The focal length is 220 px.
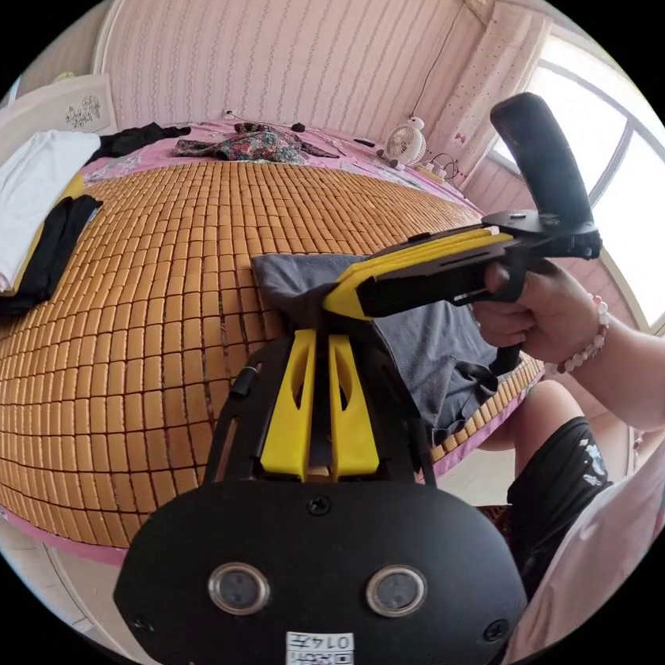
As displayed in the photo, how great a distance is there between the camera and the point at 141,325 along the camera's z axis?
22.2 cm

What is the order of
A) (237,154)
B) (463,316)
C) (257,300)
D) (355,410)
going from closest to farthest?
1. (355,410)
2. (257,300)
3. (463,316)
4. (237,154)

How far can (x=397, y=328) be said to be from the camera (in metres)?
0.34

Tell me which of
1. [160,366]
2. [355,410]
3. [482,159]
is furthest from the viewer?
[482,159]

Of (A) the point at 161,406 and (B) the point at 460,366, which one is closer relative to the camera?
(A) the point at 161,406

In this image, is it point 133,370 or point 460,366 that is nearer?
point 133,370

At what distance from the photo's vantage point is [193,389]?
0.688ft

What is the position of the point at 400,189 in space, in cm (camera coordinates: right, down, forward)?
(29.9, -61.8, 81.8)

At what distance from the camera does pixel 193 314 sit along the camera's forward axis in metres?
0.25

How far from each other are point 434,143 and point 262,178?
222.6 cm

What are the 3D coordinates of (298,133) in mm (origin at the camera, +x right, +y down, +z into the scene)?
(-207, -1237, 1040)

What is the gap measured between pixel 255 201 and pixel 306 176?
10.71 inches

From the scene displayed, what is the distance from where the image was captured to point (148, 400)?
18.6 cm

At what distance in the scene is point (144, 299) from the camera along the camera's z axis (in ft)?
0.79

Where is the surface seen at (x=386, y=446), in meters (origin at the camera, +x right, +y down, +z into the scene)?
(0.018, 0.037, 0.066)

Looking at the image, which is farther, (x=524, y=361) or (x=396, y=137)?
(x=396, y=137)

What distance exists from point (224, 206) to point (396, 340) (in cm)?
44.3

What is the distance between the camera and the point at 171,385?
0.20 metres

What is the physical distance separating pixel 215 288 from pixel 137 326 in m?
0.12

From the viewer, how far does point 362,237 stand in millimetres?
488

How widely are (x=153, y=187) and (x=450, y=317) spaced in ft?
2.62

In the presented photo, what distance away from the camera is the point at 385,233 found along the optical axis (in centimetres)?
53.3

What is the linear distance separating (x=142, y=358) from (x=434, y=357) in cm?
41.5
